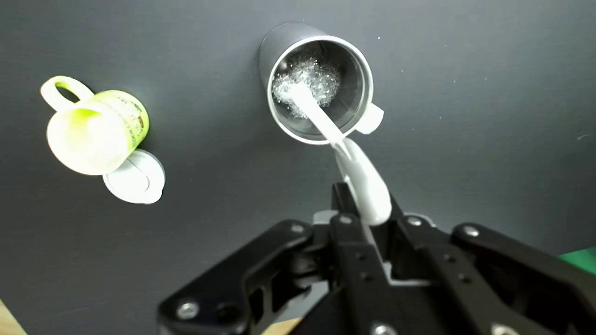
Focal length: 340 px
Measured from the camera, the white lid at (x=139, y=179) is fifty-one centimetres away.
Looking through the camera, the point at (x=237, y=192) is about fifty-five centimetres away.
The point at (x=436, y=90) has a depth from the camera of fifty-two centimetres.
